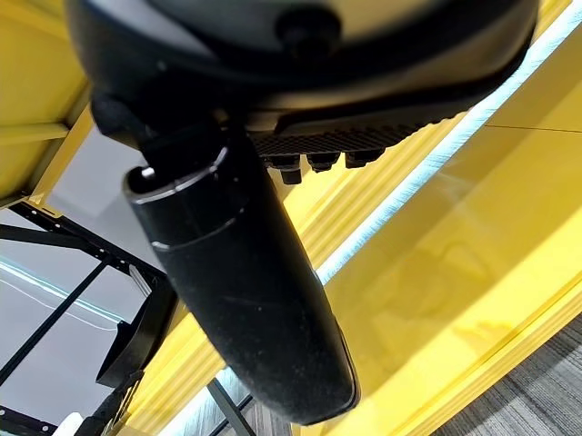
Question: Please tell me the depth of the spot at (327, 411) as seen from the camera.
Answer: 8.6 cm

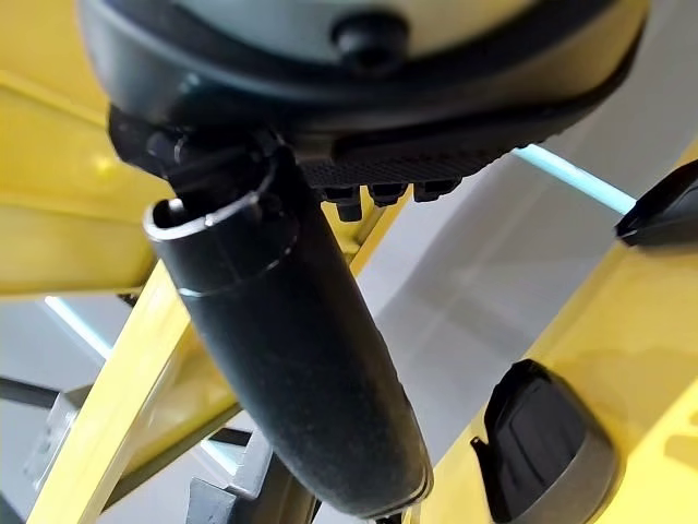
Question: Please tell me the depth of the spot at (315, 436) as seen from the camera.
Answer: 7.4 cm

